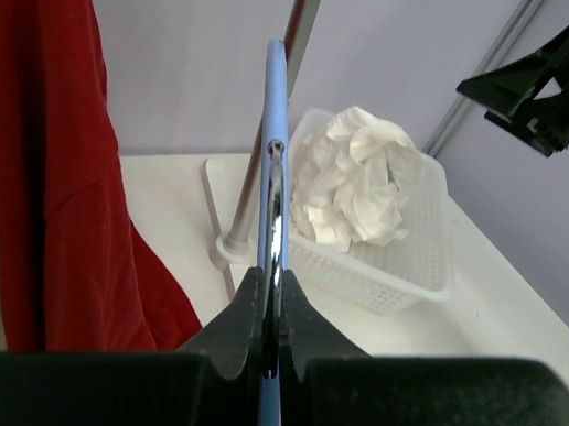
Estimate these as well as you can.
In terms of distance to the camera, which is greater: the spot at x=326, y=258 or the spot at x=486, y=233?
the spot at x=486, y=233
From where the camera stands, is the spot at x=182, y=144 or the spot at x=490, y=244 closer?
the spot at x=182, y=144
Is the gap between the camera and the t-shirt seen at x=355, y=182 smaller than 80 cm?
yes
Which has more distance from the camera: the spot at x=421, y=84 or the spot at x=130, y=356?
the spot at x=421, y=84
